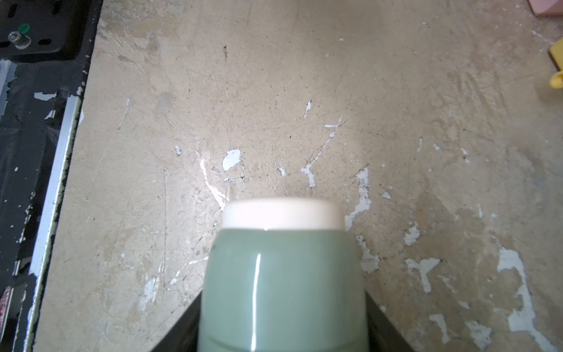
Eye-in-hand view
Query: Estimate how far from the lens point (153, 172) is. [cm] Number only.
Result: 15.0
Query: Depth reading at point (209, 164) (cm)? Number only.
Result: 15.0
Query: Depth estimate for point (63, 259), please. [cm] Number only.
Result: 13.7
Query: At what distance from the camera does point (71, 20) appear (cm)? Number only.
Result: 17.4
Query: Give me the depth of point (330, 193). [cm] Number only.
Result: 14.3
